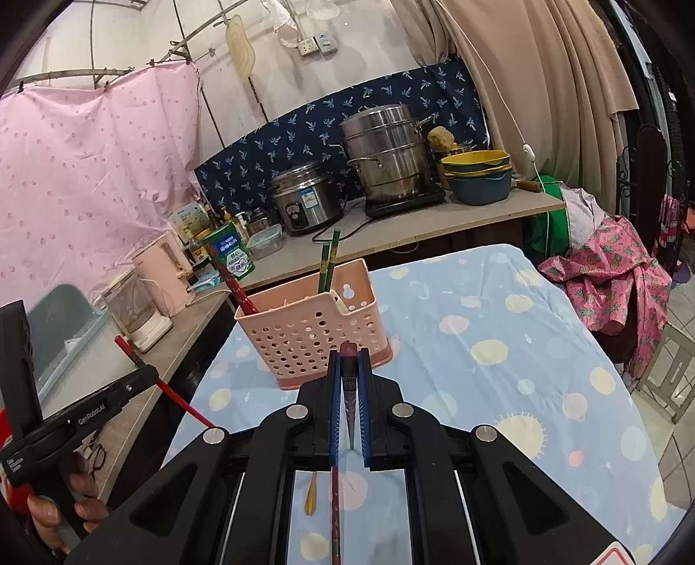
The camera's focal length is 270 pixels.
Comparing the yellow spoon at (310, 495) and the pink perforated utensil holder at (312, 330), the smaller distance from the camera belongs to the yellow spoon.
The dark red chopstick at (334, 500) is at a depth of 23.0 cm.
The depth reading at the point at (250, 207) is 131.5 cm.
